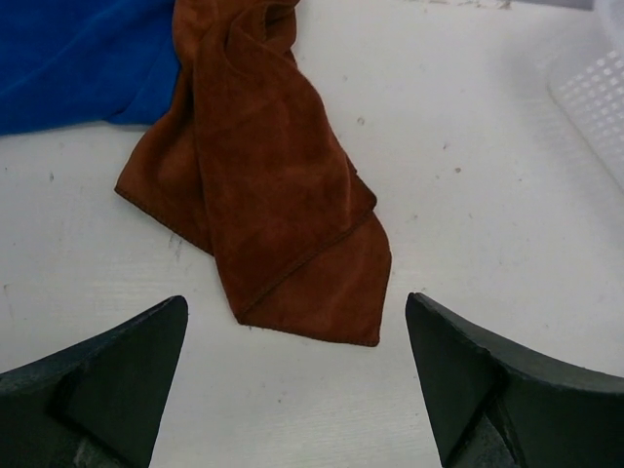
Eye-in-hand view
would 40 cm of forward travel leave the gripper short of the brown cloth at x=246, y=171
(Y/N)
N

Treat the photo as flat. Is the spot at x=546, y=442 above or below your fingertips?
below

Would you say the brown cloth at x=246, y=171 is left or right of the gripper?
left

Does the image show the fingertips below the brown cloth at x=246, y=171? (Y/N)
Y

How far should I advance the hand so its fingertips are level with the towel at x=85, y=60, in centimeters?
22.1

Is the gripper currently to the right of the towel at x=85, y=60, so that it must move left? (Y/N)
Y

